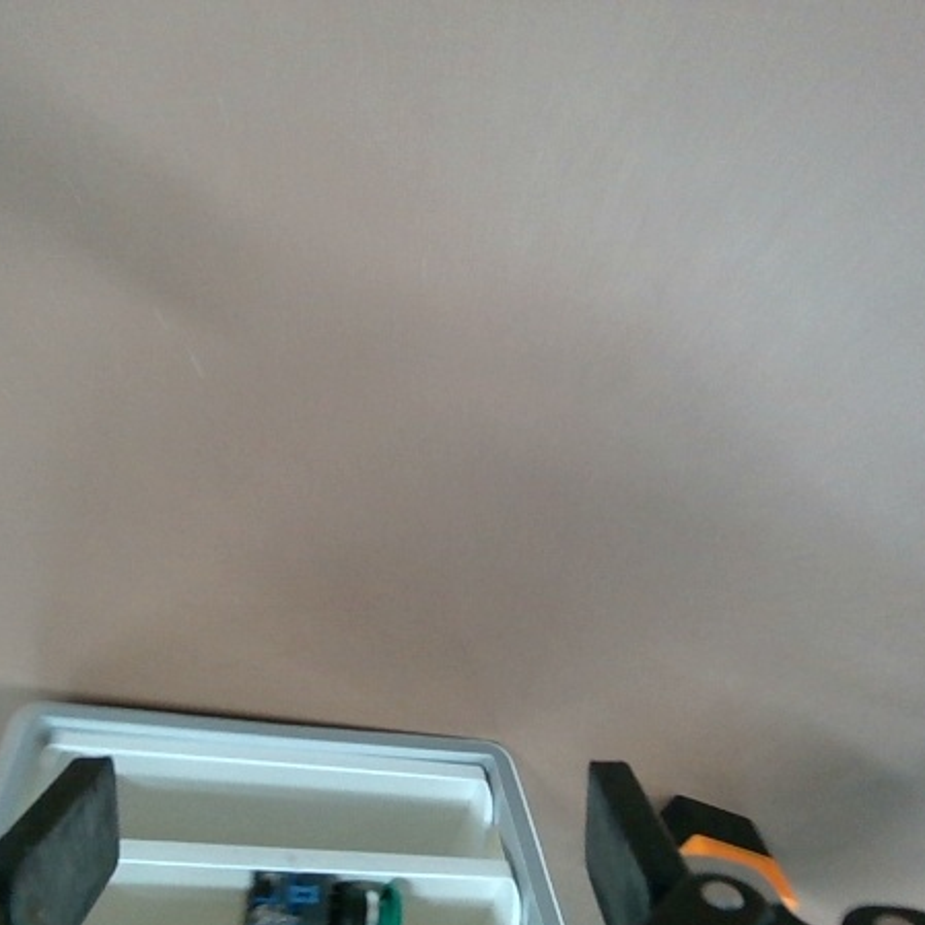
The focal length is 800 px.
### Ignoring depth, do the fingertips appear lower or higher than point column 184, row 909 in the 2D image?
Higher.

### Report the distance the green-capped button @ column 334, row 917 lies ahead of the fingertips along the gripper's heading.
21.4 cm.

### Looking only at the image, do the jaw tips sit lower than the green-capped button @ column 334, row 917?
No.

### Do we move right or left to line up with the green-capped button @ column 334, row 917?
Left.

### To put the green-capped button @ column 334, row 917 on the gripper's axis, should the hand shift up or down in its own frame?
Down.

